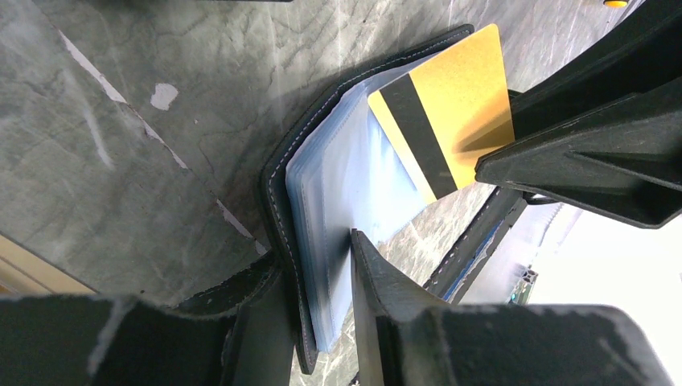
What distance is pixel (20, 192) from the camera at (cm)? Roughly 7.7 cm from the viewpoint.
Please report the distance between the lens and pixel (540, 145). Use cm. It's 14.1 cm away.
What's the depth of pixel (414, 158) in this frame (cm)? About 16.7 cm from the camera.
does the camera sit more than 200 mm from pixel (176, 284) no
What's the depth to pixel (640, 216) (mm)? It's 149 mm away.
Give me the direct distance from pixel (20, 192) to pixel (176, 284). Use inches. approx 2.1 in
